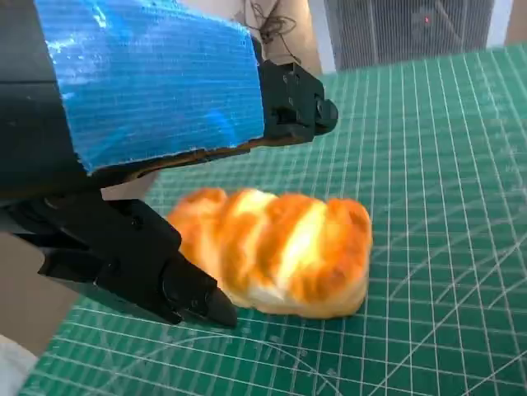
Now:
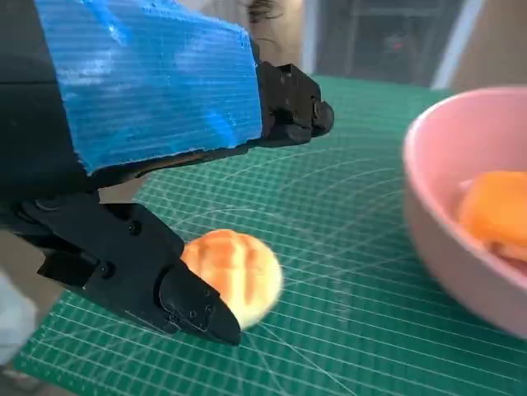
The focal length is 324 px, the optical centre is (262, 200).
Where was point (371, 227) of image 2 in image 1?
[463, 352]
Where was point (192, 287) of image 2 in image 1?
on the gripper
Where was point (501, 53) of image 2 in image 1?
out of view
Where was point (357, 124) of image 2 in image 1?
[390, 133]
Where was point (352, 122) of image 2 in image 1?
[380, 133]
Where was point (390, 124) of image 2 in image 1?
[447, 120]
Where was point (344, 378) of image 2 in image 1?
out of view
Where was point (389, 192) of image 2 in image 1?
[480, 257]
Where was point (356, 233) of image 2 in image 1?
[431, 373]
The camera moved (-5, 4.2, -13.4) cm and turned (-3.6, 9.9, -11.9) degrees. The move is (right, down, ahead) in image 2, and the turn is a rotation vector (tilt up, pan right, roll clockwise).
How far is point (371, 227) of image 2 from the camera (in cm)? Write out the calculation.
Match in image 1: (463, 352)
Lens distortion: small
With the camera's turn undone = (463, 352) rotated by (3.6, -9.9, 11.9) degrees = (359, 346)
Disparity in y = 346 - 227 = 119 px
Pixels from centre = 346 - 200 = 146 px
Depth = (focal length * move down - pixels from centre * move ahead) / disparity = (324 * 4.2 - 146 * (-13.4)) / 119 = (1360.8 - (-1956.4)) / 119 = 3317.2 / 119 = 27.9 cm
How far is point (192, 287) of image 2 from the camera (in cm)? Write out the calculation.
Match in image 1: it moves with the camera, so can't triangulate
Depth by eye ~ 9.9 cm
